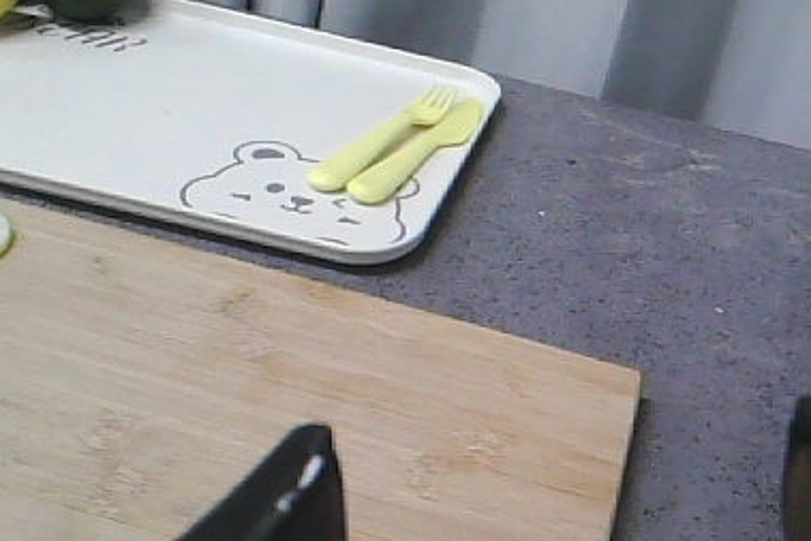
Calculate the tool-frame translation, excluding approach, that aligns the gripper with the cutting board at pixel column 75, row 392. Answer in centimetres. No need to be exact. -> Move 17 centimetres left and 12 centimetres down.
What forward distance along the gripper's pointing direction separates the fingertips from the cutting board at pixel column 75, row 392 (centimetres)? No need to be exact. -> 23 centimetres forward.
